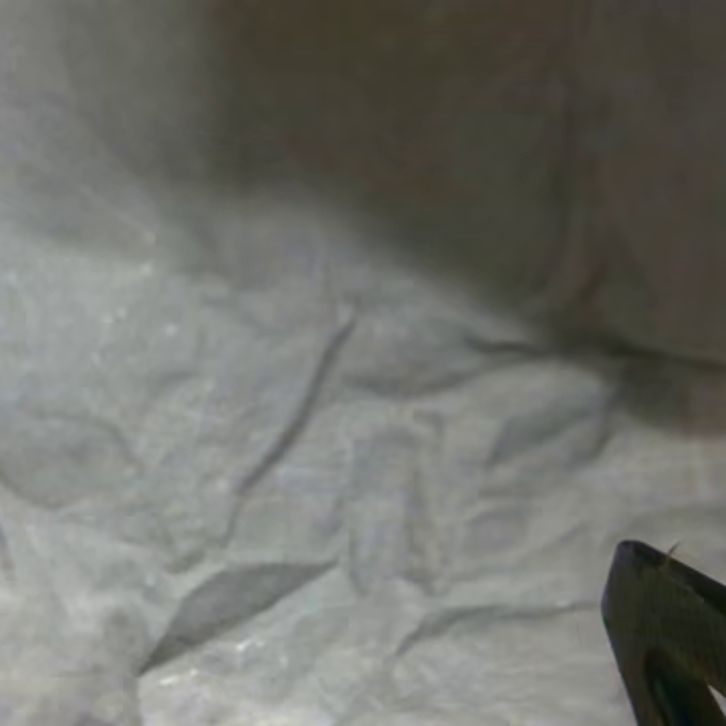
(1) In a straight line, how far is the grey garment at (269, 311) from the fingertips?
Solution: ~84 millimeters
